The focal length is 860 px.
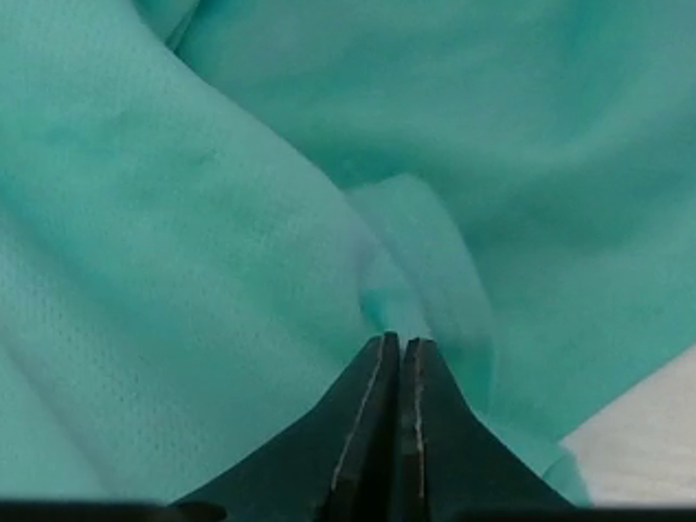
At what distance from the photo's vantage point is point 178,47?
0.723 feet

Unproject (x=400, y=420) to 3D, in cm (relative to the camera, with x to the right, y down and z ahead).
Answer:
(0.7, 2.0, 10.9)

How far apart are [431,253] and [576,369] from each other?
4.6cm

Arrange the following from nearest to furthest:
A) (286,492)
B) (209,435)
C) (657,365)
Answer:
(286,492), (209,435), (657,365)

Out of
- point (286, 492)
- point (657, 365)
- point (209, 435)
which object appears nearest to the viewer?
point (286, 492)

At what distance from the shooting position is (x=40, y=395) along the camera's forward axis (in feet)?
0.58

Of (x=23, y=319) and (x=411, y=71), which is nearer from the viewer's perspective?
(x=23, y=319)

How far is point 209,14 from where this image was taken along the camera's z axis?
220mm

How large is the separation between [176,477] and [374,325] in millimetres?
50

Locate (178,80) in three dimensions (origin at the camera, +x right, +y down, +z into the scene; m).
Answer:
(-0.034, -0.037, 0.181)

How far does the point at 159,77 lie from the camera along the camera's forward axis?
0.591 feet

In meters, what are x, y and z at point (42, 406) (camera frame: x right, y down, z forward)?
(-0.061, 0.029, 0.179)

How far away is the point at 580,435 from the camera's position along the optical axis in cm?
20.8

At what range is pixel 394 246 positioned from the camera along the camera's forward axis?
0.20m

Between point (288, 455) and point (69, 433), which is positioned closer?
point (288, 455)

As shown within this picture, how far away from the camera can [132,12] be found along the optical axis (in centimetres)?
18.6

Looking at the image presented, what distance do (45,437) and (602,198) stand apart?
133mm

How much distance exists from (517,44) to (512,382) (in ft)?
0.27

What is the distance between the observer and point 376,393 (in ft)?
0.38

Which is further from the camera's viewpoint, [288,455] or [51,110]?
[51,110]

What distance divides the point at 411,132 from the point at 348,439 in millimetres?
122

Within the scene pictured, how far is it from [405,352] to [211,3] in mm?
121

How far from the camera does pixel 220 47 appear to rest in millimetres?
219
